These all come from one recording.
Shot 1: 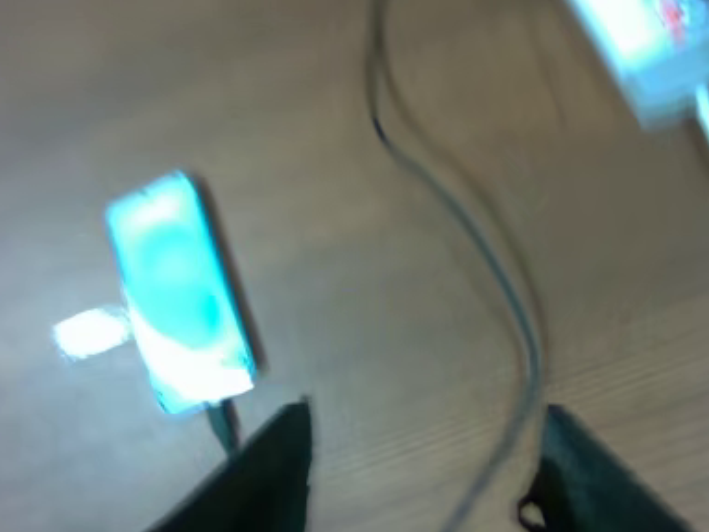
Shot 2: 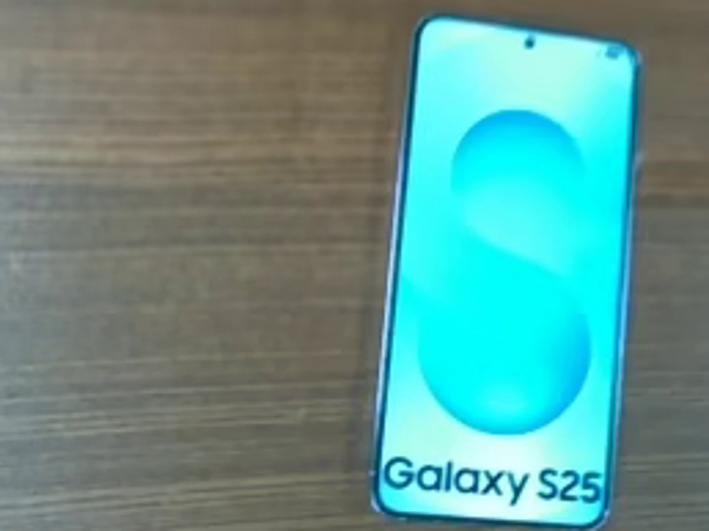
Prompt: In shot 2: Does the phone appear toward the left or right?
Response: Right.

